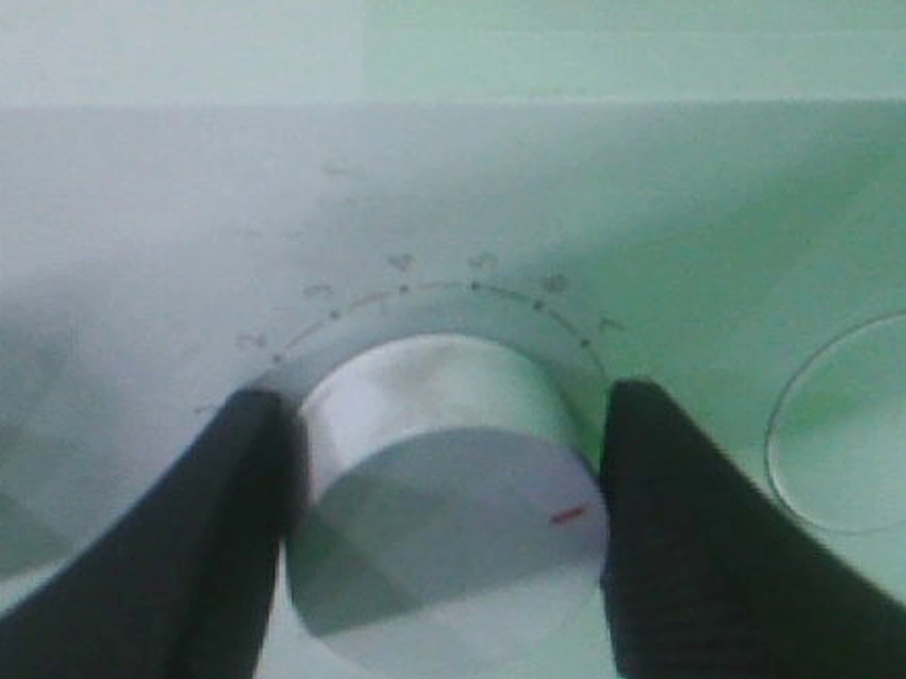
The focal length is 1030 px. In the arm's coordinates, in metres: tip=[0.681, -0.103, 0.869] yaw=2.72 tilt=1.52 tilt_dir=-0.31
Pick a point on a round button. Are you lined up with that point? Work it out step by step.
Round button: at (896, 412)
Where the gripper would land if lowered vertically: (435, 476)
Error right in the picture ≈ -0.008 m (measured parallel to the ground, though from here the point appears right of the landing spot)
Error up in the picture ≈ 0.002 m
Picture right, in the arm's axes = (cos(yaw), sin(yaw)) = (cos(2.72), sin(2.72)) = (-0.912, 0.409)
Picture up, in the arm's axes = (-sin(yaw), cos(yaw)) = (-0.409, -0.912)
Move = error right × picture right + error up × picture up = -0.008 × (-0.912, 0.409) + 0.002 × (-0.409, -0.912) = (0.006, -0.005) m
New position = tip + move = (0.681, -0.103) + (0.006, -0.005) = (0.687, -0.108) m
Length of the move = √(0.006² + (-0.005)²) = 0.008 m
Lined up (within 0.02 m)? 0.008 < 0.02, so yes
